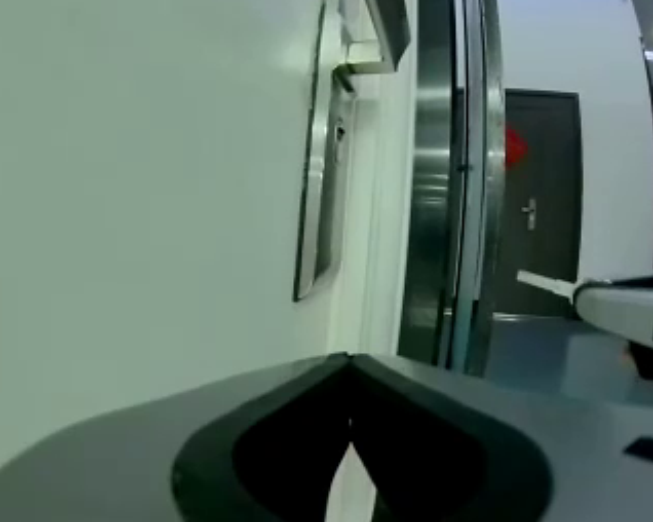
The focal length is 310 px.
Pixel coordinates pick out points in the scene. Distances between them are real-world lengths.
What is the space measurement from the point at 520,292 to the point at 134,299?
11.016 ft

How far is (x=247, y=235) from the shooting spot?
0.561 feet

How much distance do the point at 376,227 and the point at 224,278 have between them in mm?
188

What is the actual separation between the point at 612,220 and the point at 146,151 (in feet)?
12.543

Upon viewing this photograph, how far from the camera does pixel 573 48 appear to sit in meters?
2.286

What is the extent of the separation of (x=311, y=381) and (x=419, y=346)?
0.552 m

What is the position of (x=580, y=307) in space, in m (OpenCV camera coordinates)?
(0.174, 0.040, 0.181)

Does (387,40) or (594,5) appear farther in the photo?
(594,5)

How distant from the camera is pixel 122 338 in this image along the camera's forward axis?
10.6cm

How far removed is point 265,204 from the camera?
0.183 meters

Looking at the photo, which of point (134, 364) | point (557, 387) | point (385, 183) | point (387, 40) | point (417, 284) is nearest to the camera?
point (134, 364)

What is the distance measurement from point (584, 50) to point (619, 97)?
0.665 m

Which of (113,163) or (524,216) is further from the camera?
(524,216)

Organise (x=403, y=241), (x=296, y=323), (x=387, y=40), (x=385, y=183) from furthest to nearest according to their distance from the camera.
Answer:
1. (x=403, y=241)
2. (x=385, y=183)
3. (x=296, y=323)
4. (x=387, y=40)

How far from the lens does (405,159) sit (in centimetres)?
35.0

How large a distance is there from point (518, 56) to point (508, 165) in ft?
4.128

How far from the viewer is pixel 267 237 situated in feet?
0.623

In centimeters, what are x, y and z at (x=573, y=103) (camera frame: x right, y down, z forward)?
(258.8, -152.5, 237.7)

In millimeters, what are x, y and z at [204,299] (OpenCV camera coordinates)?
(-58, 19, 146)

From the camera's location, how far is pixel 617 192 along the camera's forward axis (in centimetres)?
240.5

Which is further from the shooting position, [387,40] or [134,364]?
[387,40]

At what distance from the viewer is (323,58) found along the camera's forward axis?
0.207m

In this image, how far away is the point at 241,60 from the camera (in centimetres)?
13.5
